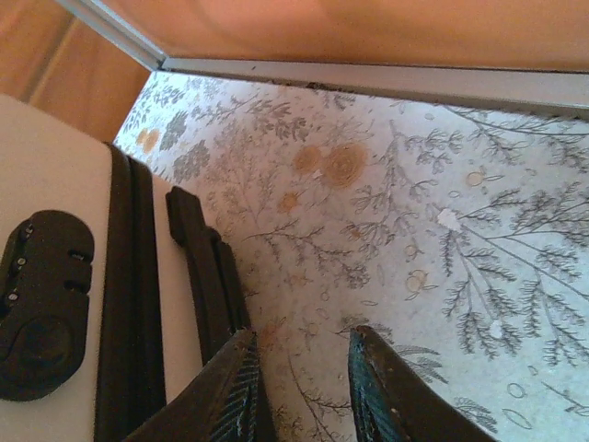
Input: How far from the camera would you say the spot at [346, 210] is?
Output: Around 25.4 cm.
Input: Can you tell me which is farther away, the spot at [171, 238] or the spot at [5, 204]?
Output: The farther one is the spot at [171, 238].
Input: Which of the spot at [506, 244] and the spot at [217, 24] is the camera farther from?
Output: Probably the spot at [217, 24].
Input: Is the gap between the camera and the spot at [529, 114] smaller than 10 cm? Return a boolean.
Output: False
Input: camera to the spot at [552, 283] distance pls
Output: It's 16.4 cm away.
Input: What distance is there between the spot at [506, 244] and the spot at [171, 238]?
Output: Around 21.2 cm.
Input: How far is the spot at [552, 283] away from the spot at [346, 210]?
Output: Looks like 12.8 cm.
Input: Compute the norm of the vector from the spot at [217, 24] to the spot at [5, 204].
Output: Around 32.1 cm, point to point.
